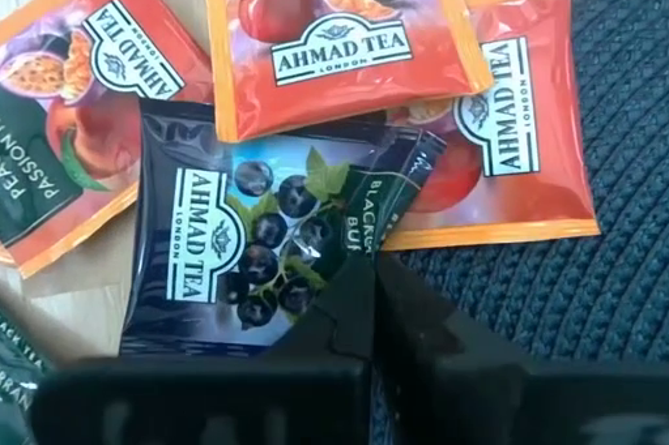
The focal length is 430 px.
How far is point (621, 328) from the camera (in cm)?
9.0
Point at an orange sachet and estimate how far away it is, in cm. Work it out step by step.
Position in the image: (336, 47)
Edges: (213, 60), (475, 40)
Span in the image = √((475 - 213)² + (60 - 40)²) = 263 px
True span ≈ 5.8 cm
Distance from the camera = focal length · true span / span in the image = 430 · 5.8 / 263 = 9.5 cm
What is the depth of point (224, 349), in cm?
9.5
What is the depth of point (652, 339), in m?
0.09
